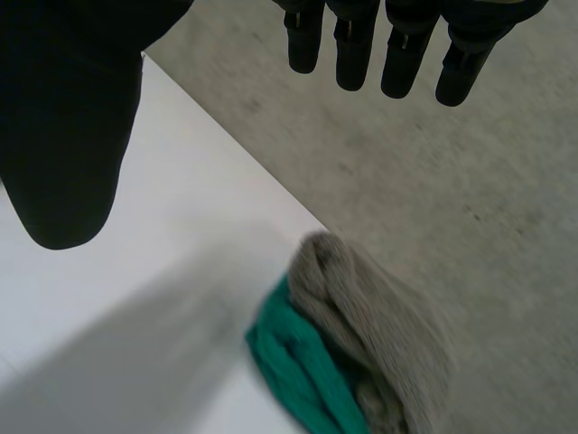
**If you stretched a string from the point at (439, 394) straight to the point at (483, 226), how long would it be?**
17.4in

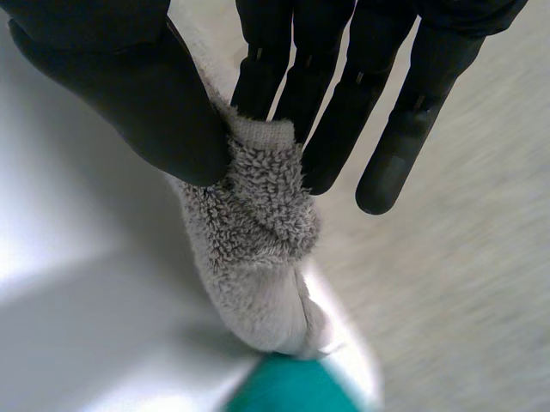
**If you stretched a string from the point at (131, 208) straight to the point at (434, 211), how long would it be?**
18.4in

